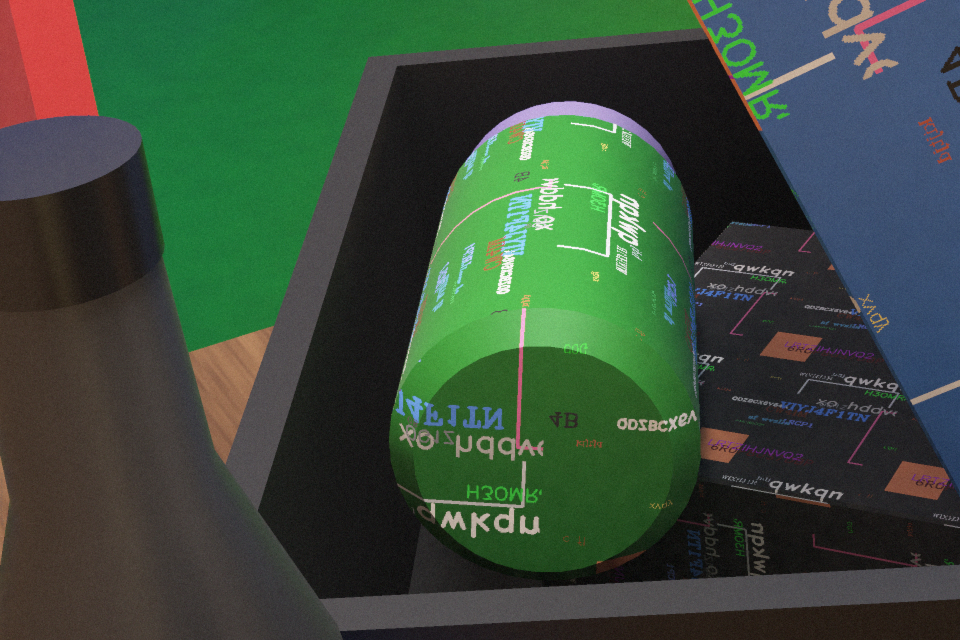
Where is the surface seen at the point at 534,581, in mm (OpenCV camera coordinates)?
(16, 74, 574)

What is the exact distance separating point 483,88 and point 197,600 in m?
0.345

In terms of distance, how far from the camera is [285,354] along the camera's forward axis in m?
0.462

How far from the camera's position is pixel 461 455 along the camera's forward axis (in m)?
0.432

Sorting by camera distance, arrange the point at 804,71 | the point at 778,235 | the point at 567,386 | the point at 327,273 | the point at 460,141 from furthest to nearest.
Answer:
1. the point at 460,141
2. the point at 778,235
3. the point at 327,273
4. the point at 567,386
5. the point at 804,71

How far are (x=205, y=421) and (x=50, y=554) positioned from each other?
1.19 inches

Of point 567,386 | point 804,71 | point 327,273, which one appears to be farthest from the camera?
point 327,273

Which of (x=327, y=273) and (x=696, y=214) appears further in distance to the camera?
(x=696, y=214)

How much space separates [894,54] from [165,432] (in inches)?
6.03

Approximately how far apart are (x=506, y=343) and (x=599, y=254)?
42mm

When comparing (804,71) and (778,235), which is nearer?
(804,71)

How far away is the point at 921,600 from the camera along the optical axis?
35.2 centimetres

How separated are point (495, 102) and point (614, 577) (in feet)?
0.582

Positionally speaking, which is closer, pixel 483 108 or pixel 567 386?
pixel 567 386

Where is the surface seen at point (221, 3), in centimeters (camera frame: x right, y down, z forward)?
(-44.8, -54.9, 349.3)

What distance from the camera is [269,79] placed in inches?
123.09

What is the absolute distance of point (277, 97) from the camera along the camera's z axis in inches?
120.17

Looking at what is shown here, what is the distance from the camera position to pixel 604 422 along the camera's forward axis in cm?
42.6

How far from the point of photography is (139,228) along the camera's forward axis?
284 millimetres

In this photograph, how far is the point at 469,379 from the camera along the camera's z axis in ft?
1.391

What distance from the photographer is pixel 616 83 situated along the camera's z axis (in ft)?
2.032

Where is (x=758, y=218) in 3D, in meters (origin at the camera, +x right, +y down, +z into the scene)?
(0.088, -0.032, 0.637)

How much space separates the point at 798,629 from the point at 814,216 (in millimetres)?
79
